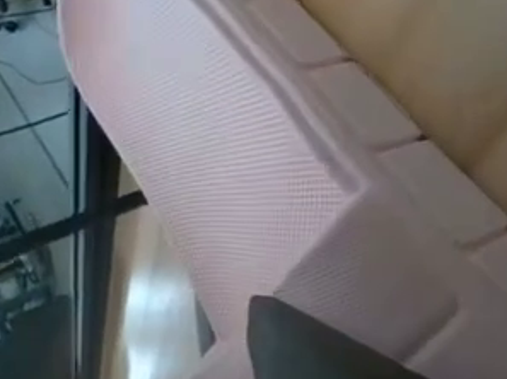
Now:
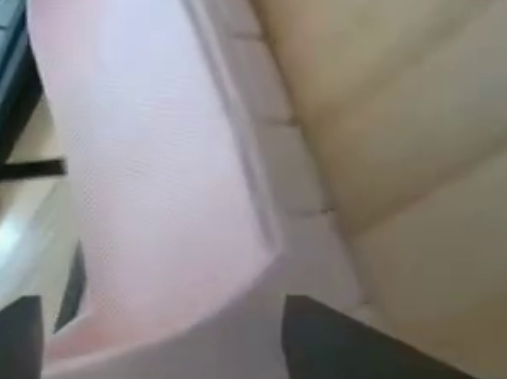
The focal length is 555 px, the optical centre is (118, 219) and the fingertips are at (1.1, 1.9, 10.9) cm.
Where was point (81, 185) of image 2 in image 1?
[156, 196]
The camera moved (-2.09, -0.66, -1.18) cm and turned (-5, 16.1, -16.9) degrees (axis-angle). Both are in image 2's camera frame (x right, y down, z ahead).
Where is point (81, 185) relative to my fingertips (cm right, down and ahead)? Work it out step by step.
Same point in image 1: (156, 196)
Lens distortion: small
With the camera's turn undone = (156, 196) rotated by (5, -16.1, 16.9) degrees = (13, 136)
Disparity in x = 13 − 81 = -68 px
Pixels from centre = 13 − 118 = -105 px
Depth = (focal length × move right − pixels from centre × move ahead) ÷ disparity = (555 × (-2.09) − (-105) × (-1.18)) ÷ (-68) = (-1159.95 − 123.9) ÷ (-68) = -1283.85 ÷ (-68) = 18.9 cm
Right of the camera = (x − centre x) × depth ÷ focal length = (81 − 118) × 18.9 ÷ 555 = -1.3 cm
Down from the camera = (y − centre y) × depth ÷ focal length = (185 − 219) × 18.9 ÷ 555 = -1.2 cm
From the fingertips = (right, down, depth) − fingertips = (-1.3, -1.2, 18.9) − (1.1, 1.9, 10.9) = (-2.4, -3.1, 8.0) cm
Between the fingers? no
